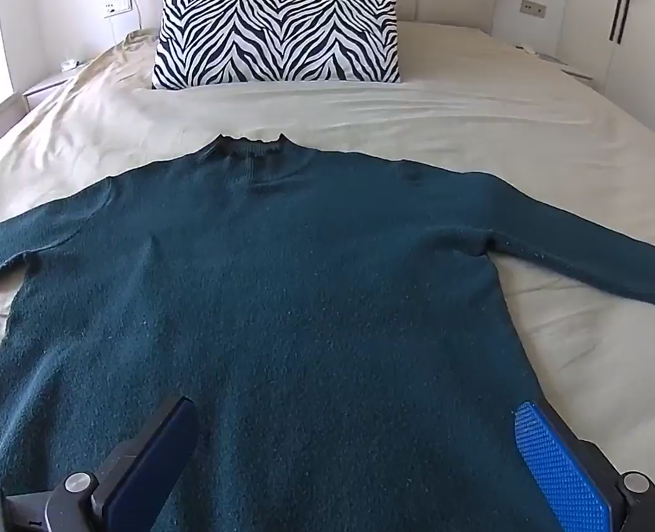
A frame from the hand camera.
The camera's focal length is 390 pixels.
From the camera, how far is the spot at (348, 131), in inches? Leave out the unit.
22.4
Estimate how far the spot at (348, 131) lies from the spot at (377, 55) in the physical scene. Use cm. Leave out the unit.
35.3
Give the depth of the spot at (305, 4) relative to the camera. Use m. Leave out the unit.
0.755
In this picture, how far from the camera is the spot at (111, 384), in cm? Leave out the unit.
25.2
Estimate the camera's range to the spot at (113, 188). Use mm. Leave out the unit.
434
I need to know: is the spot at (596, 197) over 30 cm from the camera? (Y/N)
Y
